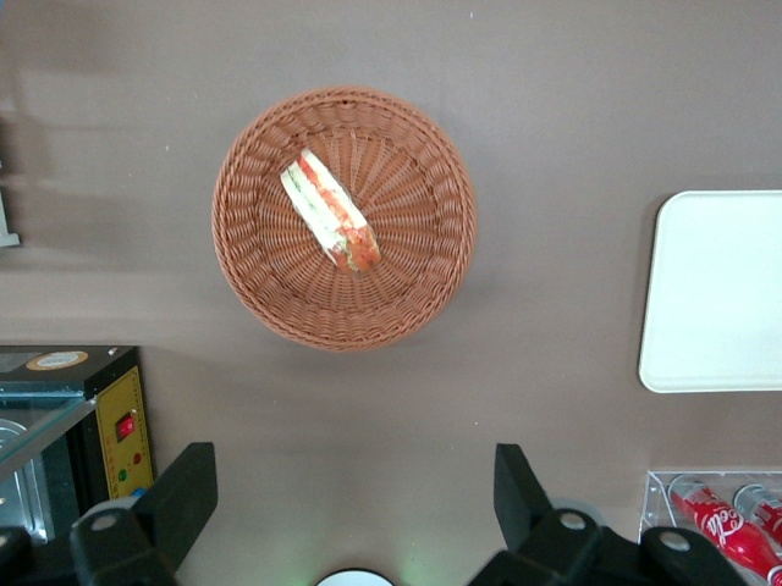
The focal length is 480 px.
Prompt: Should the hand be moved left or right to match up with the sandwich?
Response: left

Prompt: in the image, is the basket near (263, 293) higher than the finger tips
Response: Yes.

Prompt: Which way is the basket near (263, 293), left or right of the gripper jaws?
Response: Easy: left.

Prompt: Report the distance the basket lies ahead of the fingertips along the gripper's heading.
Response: Close to 39.9cm.

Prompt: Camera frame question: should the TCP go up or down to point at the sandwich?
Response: In the picture, up.

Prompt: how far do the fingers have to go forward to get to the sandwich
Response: Approximately 32.7cm.

